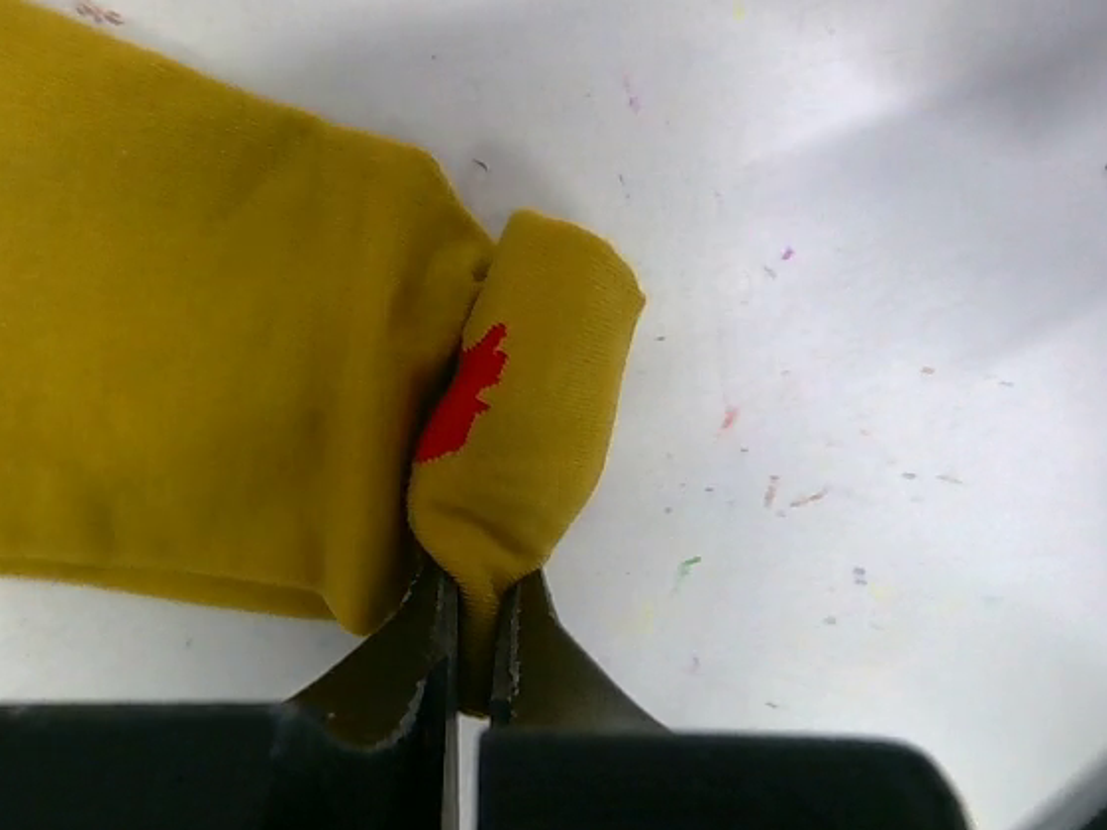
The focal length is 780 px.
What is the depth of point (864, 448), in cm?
21.8
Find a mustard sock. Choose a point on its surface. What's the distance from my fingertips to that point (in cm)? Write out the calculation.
Where the fingertips would meet: at (493, 572), depth ≈ 14.9 cm
Mustard sock: at (151, 337), depth ≈ 12.7 cm
Forward = object depth - fingertip depth = 12.7 - 14.9 = -2.2 cm
Right of the fingertips ≈ -5.6 cm
Down from the fingertips ≈ -4.1 cm
Distance = sqrt(forward^2 + right^2 + down^2) = sqrt((-2.2)^2 + (-5.6)^2 + (-4.1)^2) = 7.3 cm
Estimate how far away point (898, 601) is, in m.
0.244
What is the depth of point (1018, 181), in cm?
21.7
